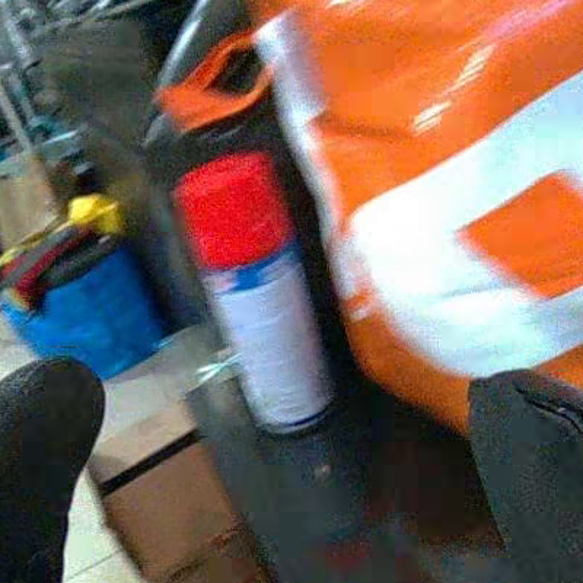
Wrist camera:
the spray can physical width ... 6.0 centimeters.
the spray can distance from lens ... 32.8 centimeters.
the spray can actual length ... 18.9 centimeters.
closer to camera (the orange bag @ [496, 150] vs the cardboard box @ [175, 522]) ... The orange bag.
